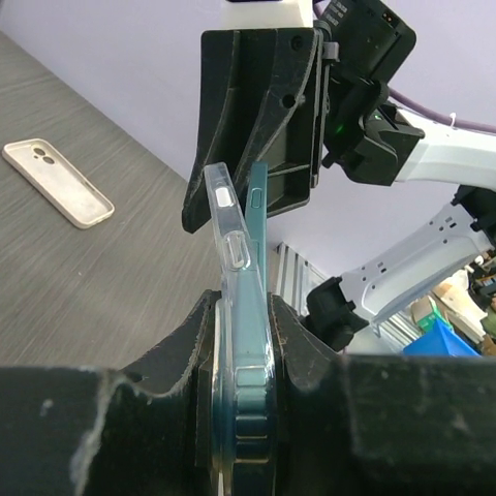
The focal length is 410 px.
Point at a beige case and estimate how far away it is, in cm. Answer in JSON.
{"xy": [35, 159], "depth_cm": 55.5}
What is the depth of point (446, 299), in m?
1.368
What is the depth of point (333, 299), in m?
0.592
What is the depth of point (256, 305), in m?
0.100
